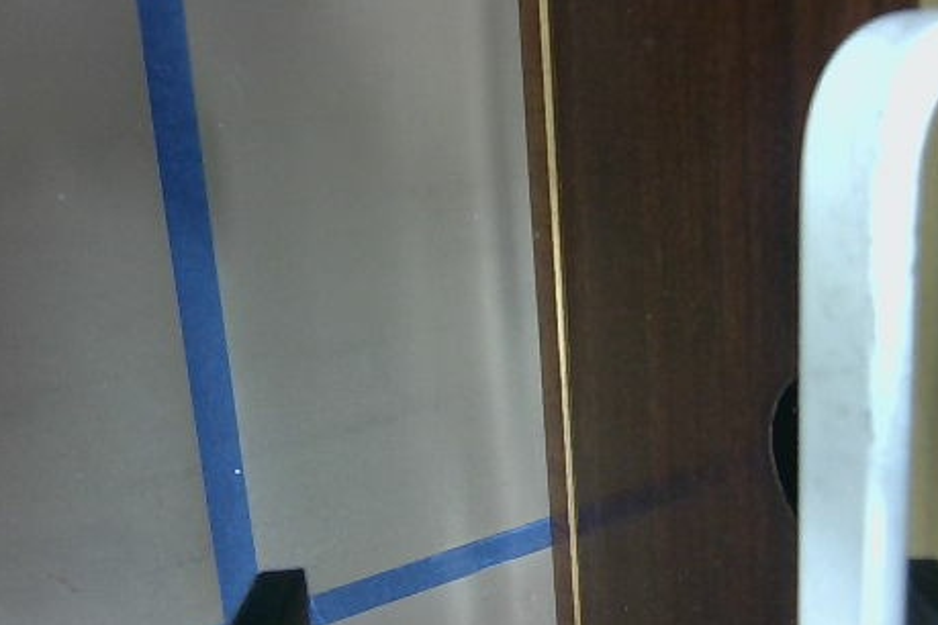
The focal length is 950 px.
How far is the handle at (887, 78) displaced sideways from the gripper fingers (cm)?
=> Right: 3.1 centimetres.
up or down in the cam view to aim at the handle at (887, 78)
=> Up.
